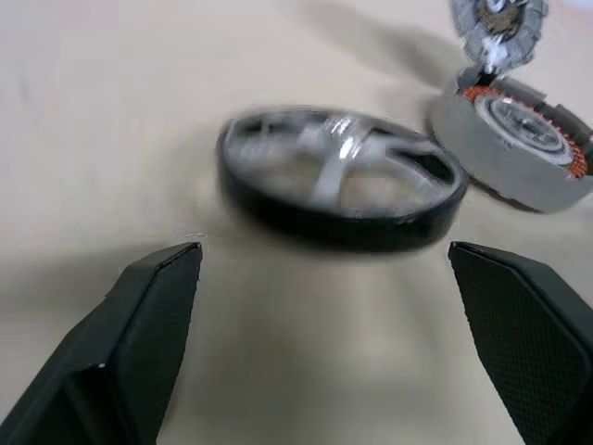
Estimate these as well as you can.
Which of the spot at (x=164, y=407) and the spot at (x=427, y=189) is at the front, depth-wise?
The spot at (x=164, y=407).
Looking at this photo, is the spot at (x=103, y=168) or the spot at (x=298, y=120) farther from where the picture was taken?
The spot at (x=298, y=120).
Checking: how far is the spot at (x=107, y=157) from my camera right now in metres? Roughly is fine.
0.13 metres.
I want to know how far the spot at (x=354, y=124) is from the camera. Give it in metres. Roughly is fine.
0.17 metres.
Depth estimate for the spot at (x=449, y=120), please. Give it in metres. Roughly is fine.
0.19 metres.
